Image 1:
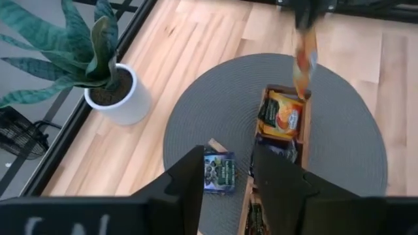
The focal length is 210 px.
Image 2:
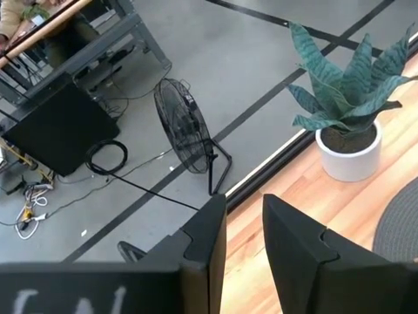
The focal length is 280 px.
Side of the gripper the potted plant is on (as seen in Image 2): right
